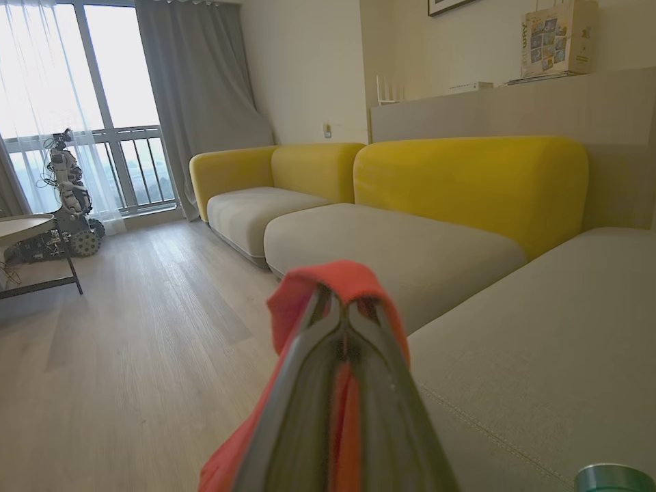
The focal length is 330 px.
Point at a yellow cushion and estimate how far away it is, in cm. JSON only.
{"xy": [499, 185], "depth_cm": 123.8}
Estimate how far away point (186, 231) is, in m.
3.042
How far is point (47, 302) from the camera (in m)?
1.858
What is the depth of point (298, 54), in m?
2.823
